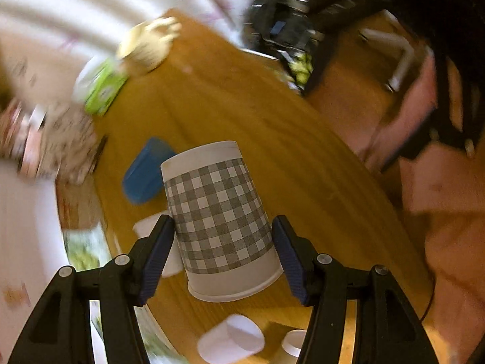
Find the real distance, not the image one, between the plain white cup at (236, 339) and the grey-and-white checked paper cup at (216, 209).
(A) 7.7 cm
(B) 13.0 cm
(C) 4.6 cm
(D) 21.8 cm
Answer: (D) 21.8 cm
How far should the jaws open to grab the grey-and-white checked paper cup at (216, 209)?
(A) 2.7 cm
(B) 5.0 cm
Answer: (B) 5.0 cm
Say the depth of the grey-and-white checked paper cup at (216, 209).
(A) 6.0 cm
(B) 10.0 cm
Answer: (B) 10.0 cm
How far away does the plain white cup at (236, 339) sit from the point where this was shot?
(A) 19.2 cm
(B) 41.2 cm
Answer: (A) 19.2 cm
